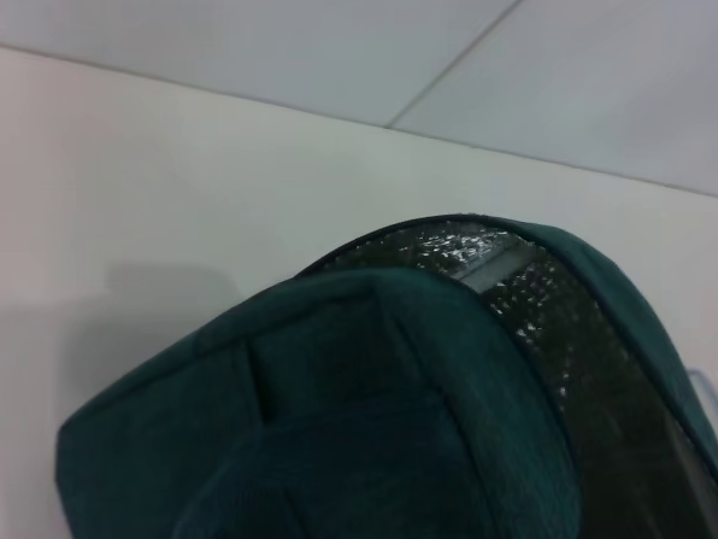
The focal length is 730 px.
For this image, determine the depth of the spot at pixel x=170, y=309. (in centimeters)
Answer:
roughly 35.6 centimeters
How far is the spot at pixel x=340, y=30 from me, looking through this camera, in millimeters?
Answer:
roughly 408 millimeters
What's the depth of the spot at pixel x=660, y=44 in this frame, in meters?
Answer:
roughly 0.507 meters
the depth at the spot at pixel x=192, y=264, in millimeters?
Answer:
roughly 374 millimeters
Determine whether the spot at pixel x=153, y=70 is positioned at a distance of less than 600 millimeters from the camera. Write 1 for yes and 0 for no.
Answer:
1
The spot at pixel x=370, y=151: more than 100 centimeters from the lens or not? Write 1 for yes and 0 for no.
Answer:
0
